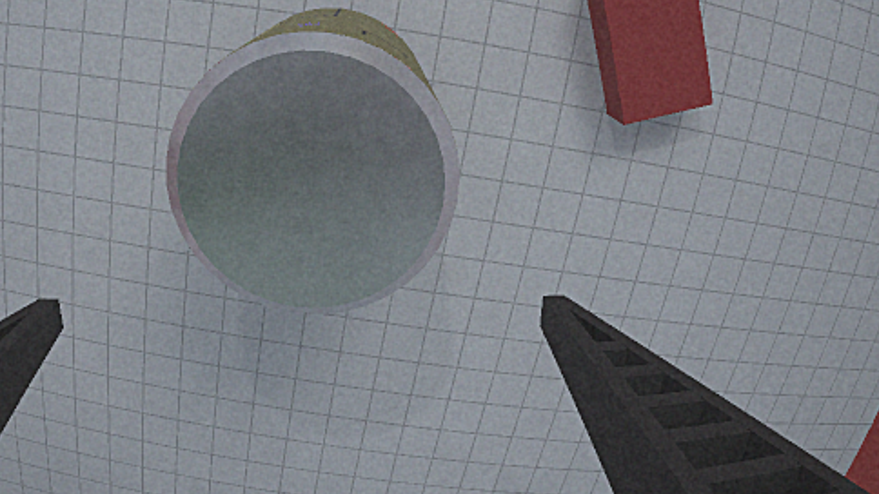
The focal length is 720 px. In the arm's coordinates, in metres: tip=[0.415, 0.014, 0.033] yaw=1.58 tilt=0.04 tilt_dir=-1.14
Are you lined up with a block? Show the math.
Block: at (649, 42)
Spot straight below the gripper: (308, 256)
Offset right in the image ≈ 0.120 m
Offset up in the image ≈ 0.046 m
Image right, in the arm's axes = (cos(yaw), sin(yaw)) = (cos(1.58), sin(1.58)) = (-0.009, 1.000)
Image up, in the arm's axes = (-sin(yaw), cos(yaw)) = (-1.000, -0.009)
Move = offset right × image right + offset up × image up = 0.120 × (-0.009, 1.000) + 0.046 × (-1.000, -0.009) = (-0.047, 0.120) m
Target = tip + move = (0.415, 0.014) + (-0.047, 0.120) = (0.368, 0.134) m
Distance to move = √((-0.047)² + 0.120²) = 0.129 m
Lined up (within 0.02 m)? 0.129 ≥ 0.02, so no
